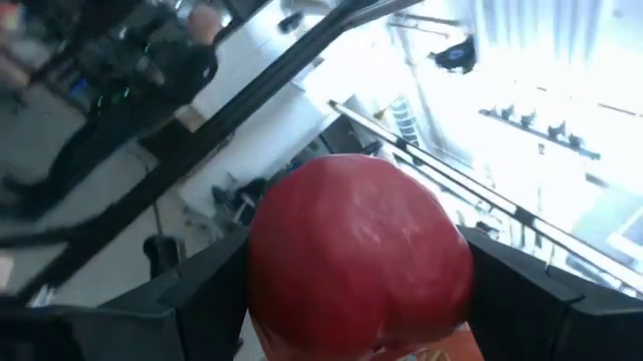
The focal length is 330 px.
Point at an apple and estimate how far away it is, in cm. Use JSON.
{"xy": [358, 255], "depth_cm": 7.5}
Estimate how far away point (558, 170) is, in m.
2.148
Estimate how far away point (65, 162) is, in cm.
216.6
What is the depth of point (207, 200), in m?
4.422
